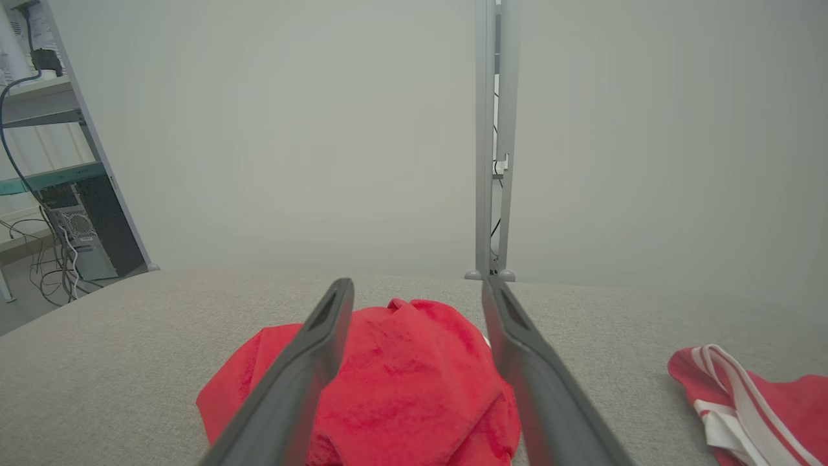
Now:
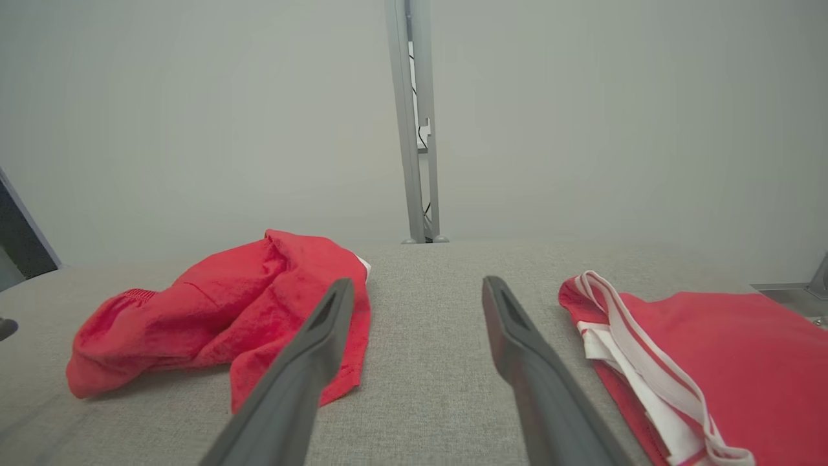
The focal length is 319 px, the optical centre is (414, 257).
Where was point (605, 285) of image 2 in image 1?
[731, 363]
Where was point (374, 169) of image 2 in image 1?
[446, 199]
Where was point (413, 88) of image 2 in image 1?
[494, 126]
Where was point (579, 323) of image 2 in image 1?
[697, 402]
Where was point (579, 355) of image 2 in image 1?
[696, 438]
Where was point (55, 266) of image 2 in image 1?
[146, 263]
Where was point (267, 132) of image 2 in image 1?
[349, 158]
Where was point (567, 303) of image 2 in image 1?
[680, 376]
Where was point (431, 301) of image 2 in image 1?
hidden
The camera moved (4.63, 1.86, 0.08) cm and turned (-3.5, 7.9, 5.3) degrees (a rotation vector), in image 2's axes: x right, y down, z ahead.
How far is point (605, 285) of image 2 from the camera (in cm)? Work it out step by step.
Same point in image 1: (731, 363)
Lens distortion: too large to triangulate
Estimated depth ≈ 23.6 cm
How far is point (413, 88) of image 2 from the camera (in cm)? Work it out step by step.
Same point in image 1: (494, 126)
Lens distortion: small
Without the rotation = (494, 126) rotated by (3.5, -7.9, -5.3) degrees = (437, 101)
Parallax in x = 437 − 413 = 24 px
Pixels from centre = 437 − 414 = 23 px
Depth = (focal length × move right − pixels from centre × move ahead) ÷ parallax = (319 × 4.63 − 23 × 0.08) ÷ 24 = (1476.97 − 1.84) ÷ 24 = 1475.13 ÷ 24 = 61.5 cm
